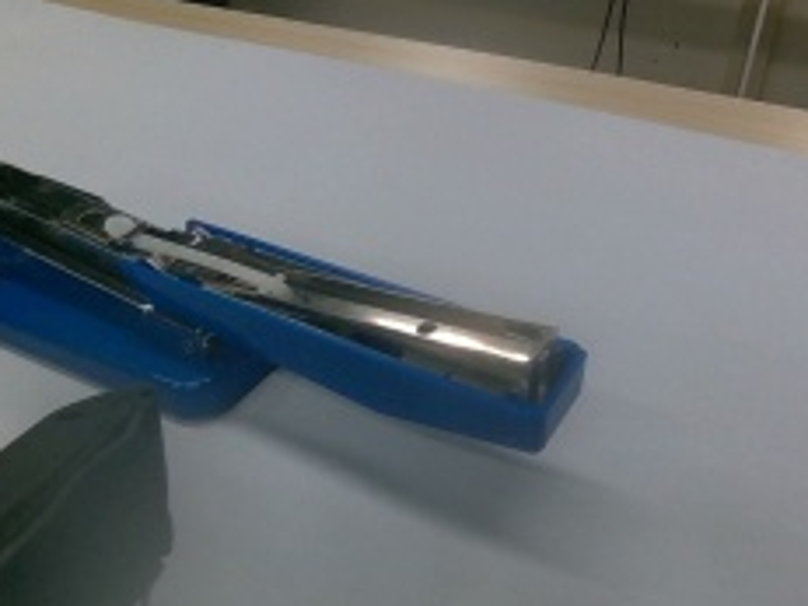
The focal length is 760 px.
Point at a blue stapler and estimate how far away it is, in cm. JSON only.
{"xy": [176, 310], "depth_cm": 18.7}
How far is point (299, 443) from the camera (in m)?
0.184
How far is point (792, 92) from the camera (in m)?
1.314
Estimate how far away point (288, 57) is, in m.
0.380
